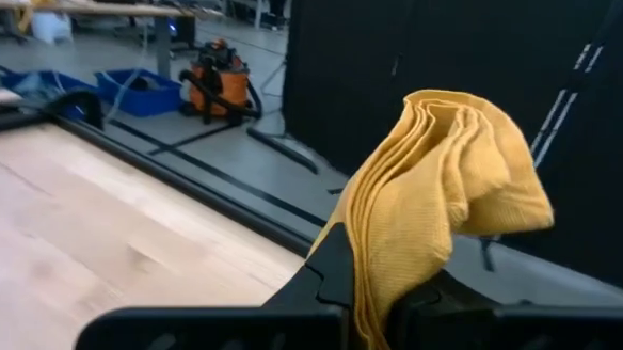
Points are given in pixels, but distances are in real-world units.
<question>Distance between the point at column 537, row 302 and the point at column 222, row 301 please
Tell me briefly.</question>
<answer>I'd say 1.91 metres.</answer>
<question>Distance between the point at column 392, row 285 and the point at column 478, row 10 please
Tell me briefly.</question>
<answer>I'd say 1.84 metres.</answer>
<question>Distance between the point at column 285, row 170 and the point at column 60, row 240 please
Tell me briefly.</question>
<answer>I'd say 1.95 metres.</answer>
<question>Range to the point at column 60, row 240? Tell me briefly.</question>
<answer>Its depth is about 0.38 metres.</answer>
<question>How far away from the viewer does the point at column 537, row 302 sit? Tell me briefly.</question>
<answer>Looks like 1.72 metres.</answer>
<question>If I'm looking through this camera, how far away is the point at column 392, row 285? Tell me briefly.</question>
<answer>It's roughly 0.07 metres from the lens.</answer>
